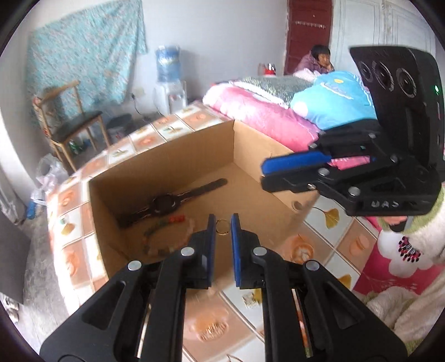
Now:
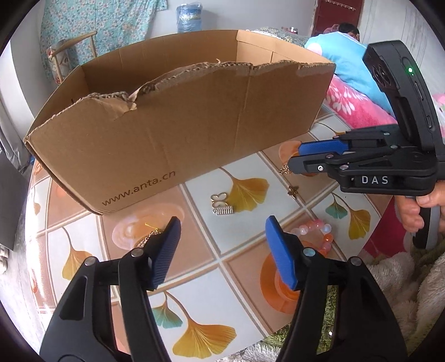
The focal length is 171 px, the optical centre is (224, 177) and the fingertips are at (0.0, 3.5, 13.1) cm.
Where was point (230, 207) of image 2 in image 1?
[256, 302]
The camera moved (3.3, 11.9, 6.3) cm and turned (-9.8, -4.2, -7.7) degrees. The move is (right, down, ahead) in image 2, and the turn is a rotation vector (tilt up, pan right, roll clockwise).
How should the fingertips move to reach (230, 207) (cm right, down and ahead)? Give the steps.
Match in image 1: (256, 302)
Lens distortion: too large to triangulate
Estimated depth ≈ 15.5 cm
Right of the camera = (x − centre x) × depth / focal length = (230 − 224) × 15.5 / 171 = 0.5 cm
Down from the camera = (y − centre y) × depth / focal length = (207 − 177) × 15.5 / 171 = 2.7 cm
From the fingertips = (right, down, depth) − fingertips = (0.5, 2.7, 15.5) − (0.0, 3.5, 13.1) = (0.5, -0.8, 2.4) cm
If I closed now, would that point be between the fingertips? no
